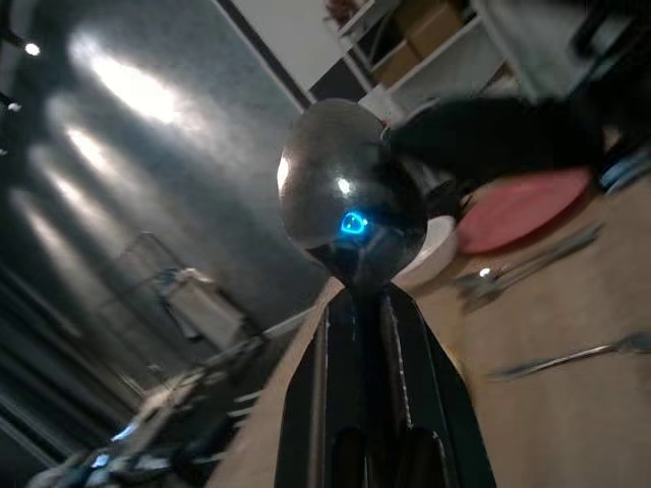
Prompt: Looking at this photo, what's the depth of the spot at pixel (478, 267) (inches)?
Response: Estimated at 22.0 in.

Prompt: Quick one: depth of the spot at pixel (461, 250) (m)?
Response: Close to 0.597 m.

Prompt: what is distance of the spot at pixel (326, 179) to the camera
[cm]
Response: Roughly 10.9 cm.

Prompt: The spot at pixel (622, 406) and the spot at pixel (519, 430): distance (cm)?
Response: They're about 7.5 cm apart.

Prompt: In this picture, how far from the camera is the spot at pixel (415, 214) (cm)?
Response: 10.7 cm.

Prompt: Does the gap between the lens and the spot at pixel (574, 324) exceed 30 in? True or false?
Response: False.

